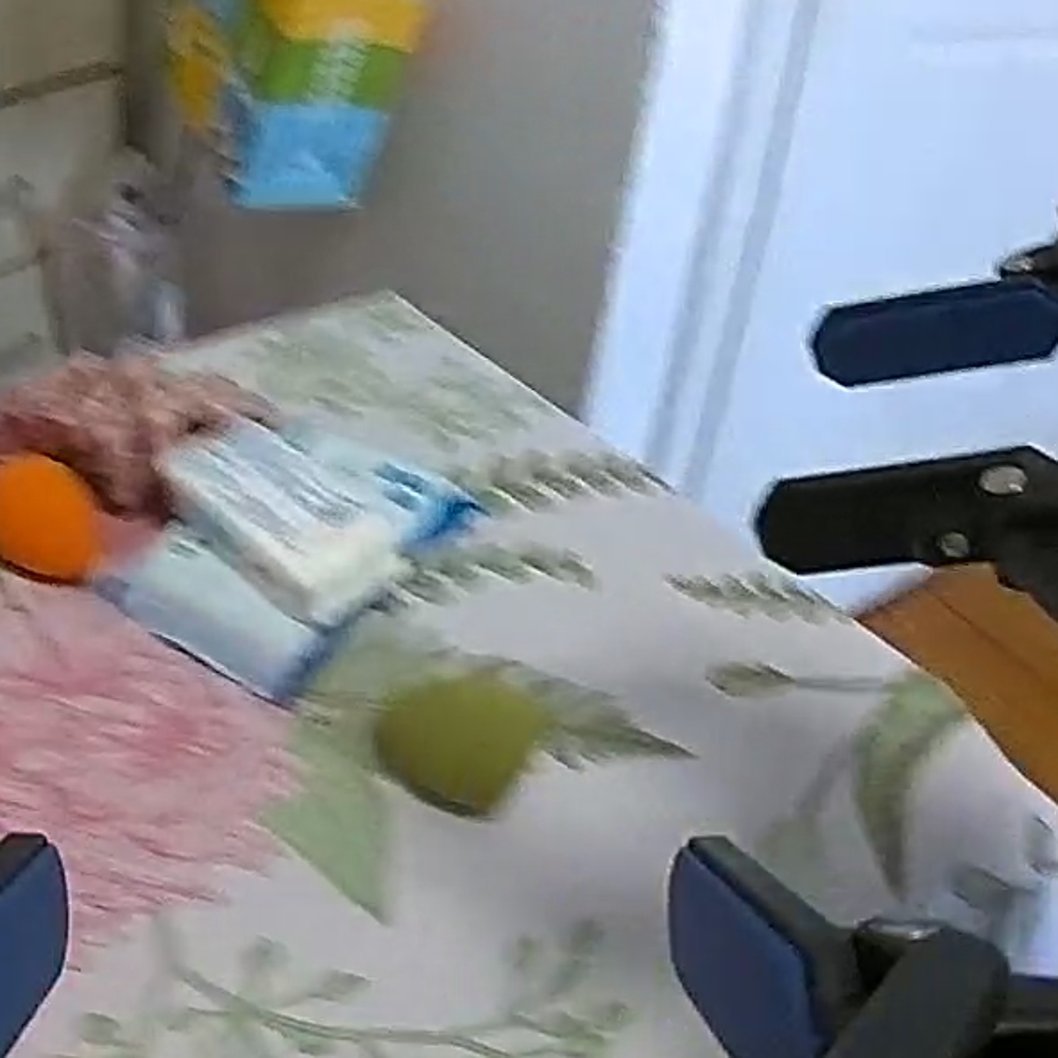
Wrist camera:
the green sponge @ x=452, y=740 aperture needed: 0.05 m
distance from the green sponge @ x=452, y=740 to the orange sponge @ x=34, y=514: 0.17 m
